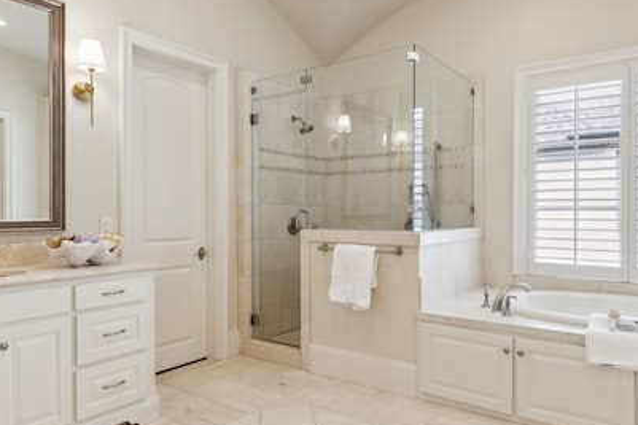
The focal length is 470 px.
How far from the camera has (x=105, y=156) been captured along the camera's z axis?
114 inches

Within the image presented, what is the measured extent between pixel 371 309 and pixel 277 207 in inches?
47.3

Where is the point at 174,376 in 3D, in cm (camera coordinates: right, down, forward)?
(-98, 112, 326)

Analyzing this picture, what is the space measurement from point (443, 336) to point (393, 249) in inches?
23.4

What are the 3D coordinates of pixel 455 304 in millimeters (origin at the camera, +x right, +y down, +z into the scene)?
(872, 586, 2944)

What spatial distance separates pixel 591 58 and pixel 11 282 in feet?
11.8

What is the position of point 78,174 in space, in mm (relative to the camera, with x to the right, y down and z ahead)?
(-1369, -217, 2769)

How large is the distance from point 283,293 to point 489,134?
2.02 meters

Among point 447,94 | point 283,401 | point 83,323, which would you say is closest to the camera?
point 83,323

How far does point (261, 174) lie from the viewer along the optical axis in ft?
12.4

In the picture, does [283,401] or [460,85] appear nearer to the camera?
[283,401]

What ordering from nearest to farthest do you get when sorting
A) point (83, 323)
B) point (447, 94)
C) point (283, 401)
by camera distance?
point (83, 323), point (283, 401), point (447, 94)

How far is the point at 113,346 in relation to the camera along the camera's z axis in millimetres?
2406

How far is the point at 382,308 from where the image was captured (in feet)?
9.78

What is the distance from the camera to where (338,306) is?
3178mm

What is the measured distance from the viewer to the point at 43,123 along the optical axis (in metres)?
2.60

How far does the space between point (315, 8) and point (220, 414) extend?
10.4 feet

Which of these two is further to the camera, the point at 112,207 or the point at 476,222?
the point at 476,222

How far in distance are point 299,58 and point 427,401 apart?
3.10 m

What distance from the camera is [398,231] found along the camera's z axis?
9.73 ft

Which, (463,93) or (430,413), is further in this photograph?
(463,93)

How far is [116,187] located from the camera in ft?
9.72

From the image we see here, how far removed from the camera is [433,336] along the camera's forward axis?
2753mm
